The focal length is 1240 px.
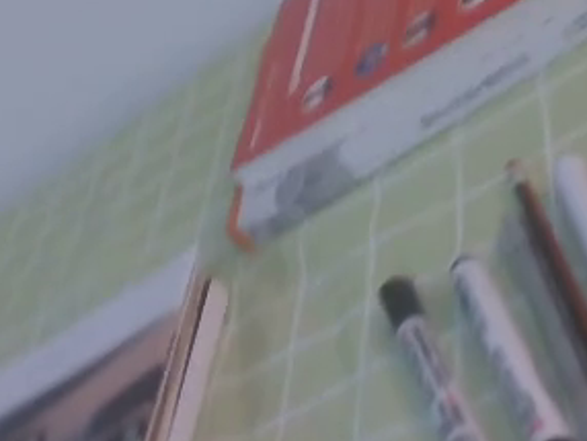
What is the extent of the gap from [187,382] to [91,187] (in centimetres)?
33.4

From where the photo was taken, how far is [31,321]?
79.9 centimetres

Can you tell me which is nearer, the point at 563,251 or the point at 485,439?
the point at 485,439

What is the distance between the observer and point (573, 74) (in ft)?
1.761

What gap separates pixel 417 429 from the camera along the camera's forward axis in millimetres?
461

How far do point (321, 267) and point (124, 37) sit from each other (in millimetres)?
361

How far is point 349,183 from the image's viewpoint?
2.030ft

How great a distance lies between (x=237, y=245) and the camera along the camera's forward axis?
2.189 ft

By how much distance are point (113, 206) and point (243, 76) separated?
0.122 metres

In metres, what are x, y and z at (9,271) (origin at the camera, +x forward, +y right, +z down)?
(0.886, -0.199, 0.036)

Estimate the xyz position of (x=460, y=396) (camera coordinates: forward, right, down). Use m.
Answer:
(0.437, 0.059, 0.062)

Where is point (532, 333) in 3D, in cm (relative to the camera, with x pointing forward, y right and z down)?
(44.5, 8.6, 4.1)

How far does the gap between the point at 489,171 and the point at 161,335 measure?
0.173 metres

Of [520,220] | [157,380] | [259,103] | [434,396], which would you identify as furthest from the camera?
[259,103]

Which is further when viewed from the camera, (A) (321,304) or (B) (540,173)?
(A) (321,304)

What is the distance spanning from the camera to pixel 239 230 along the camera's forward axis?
2.133ft

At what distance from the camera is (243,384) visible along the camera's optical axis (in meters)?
0.572

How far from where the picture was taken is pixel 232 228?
65.0cm

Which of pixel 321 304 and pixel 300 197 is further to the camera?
pixel 300 197

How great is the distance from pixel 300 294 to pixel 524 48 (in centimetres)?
15.5

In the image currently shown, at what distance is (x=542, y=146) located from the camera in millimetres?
519

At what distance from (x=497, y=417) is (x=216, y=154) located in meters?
0.376

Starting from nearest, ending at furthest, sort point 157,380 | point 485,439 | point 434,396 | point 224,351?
1. point 485,439
2. point 434,396
3. point 157,380
4. point 224,351
